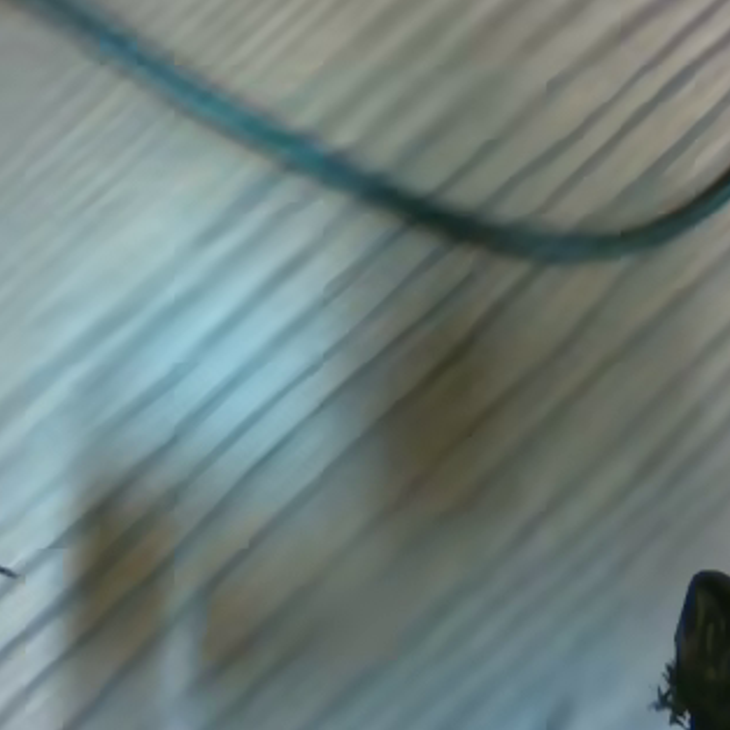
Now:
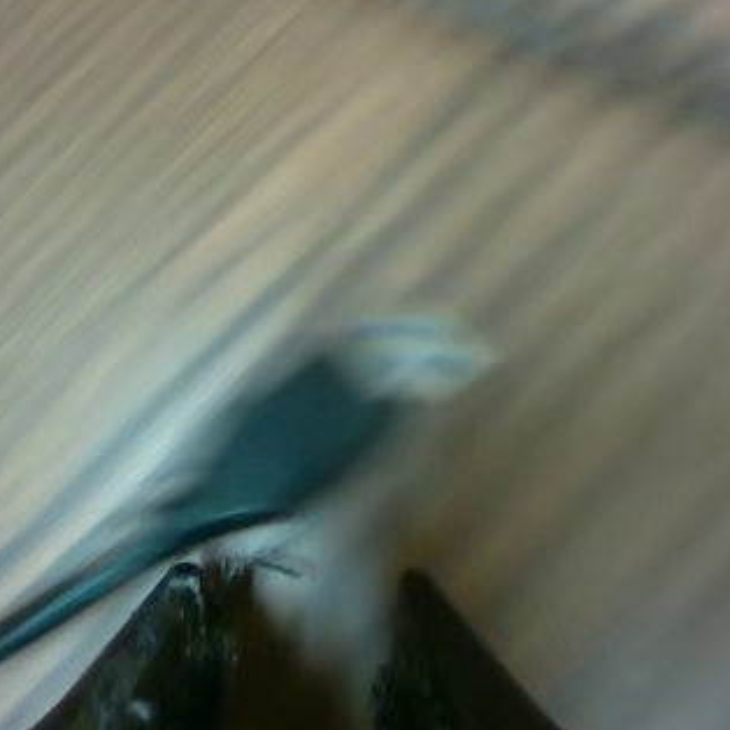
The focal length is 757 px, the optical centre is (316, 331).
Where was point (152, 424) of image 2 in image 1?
[2, 428]
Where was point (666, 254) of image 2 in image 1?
[372, 342]
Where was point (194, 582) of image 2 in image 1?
on the gripper
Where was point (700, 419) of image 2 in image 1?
[375, 461]
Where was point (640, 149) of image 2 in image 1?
[368, 261]
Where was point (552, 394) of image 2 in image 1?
[279, 433]
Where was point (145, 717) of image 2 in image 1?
on the gripper
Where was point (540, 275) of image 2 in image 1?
[283, 348]
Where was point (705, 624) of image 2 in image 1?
[355, 593]
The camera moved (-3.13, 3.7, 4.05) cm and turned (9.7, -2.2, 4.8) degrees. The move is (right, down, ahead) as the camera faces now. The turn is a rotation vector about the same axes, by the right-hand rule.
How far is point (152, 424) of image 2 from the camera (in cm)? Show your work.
Same point in image 1: (2, 428)
Lens distortion: small
Corrected for the turn = (2, 428) rotated by (-9.7, 2.2, -4.8) degrees = (39, 586)
Shift in y = 586 - 424 = 162 px
Pixels from centre = 586 - 331 = 255 px
Depth = (focal length * move down - pixels from centre * move ahead) / shift = (757 * 3.7 - 255 * 4.05) / 162 = (2800.9 - 1032.75) / 162 = 1768.15 / 162 = 10.9 cm
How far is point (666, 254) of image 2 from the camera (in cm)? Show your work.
Same point in image 1: (372, 342)
Lens distortion: small
Corrected for the turn = (372, 342) rotated by (-9.7, 2.2, -4.8) degrees = (409, 466)
Shift in x = 409 - 666 = -257 px
Pixels from centre = 409 - 316 = 93 px
Depth = (focal length * move right - pixels from centre * move ahead) / shift = (757 * (-3.13) - 93 * 4.05) / (-257) = (-2369.41 - 376.65) / (-257) = -2746.06 / (-257) = 10.7 cm
